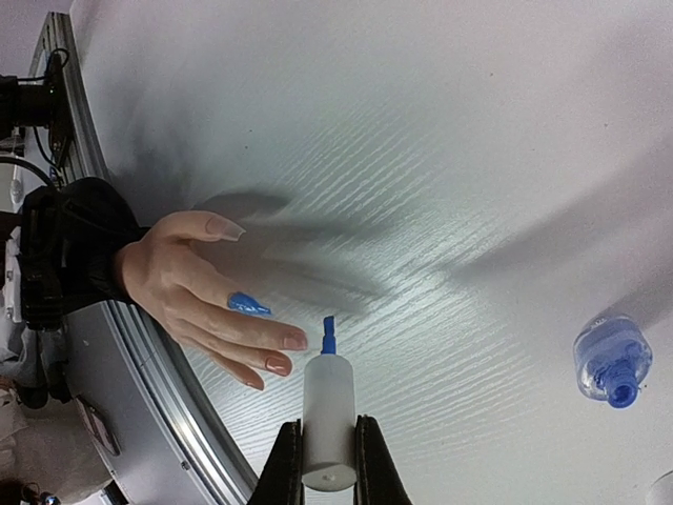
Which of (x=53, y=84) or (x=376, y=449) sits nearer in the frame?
(x=376, y=449)

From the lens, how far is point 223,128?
23.1cm

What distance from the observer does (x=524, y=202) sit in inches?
5.60

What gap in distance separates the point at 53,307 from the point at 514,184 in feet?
0.840

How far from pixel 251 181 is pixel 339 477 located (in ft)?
0.607

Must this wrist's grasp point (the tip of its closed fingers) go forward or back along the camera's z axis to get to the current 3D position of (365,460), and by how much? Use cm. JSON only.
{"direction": "back", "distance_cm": 2.2}

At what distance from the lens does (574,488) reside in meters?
0.140

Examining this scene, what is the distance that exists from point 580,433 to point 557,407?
0.073 ft

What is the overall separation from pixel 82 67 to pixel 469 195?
50.6cm

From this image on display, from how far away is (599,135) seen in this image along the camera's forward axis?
4.64 inches

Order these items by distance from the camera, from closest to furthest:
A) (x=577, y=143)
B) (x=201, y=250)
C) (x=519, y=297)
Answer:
(x=577, y=143) → (x=519, y=297) → (x=201, y=250)

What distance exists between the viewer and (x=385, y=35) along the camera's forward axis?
16.1 cm

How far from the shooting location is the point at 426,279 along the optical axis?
6.83 inches

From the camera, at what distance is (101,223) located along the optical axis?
0.877ft

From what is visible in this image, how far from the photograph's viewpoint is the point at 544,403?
148 mm

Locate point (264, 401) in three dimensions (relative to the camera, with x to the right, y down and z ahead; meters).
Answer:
(-0.049, 0.112, 0.256)

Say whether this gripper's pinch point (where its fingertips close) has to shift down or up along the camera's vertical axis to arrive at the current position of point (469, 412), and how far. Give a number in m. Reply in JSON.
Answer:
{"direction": "down", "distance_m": 0.033}

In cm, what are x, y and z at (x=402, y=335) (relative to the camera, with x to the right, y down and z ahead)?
(3.9, 4.3, 18.6)

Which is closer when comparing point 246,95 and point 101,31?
point 246,95

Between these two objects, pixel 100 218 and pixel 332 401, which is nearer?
pixel 332 401

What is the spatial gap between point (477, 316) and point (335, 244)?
84 millimetres

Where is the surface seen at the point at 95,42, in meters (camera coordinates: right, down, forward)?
(-0.300, -0.270, 0.342)

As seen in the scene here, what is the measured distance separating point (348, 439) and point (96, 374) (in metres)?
0.528

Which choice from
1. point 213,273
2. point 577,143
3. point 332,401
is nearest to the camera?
point 332,401

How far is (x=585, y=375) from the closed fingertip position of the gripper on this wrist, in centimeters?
9.7

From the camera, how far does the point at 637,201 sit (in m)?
0.113

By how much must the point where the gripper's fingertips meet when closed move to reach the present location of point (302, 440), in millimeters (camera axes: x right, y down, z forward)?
(-6, -4, -8)
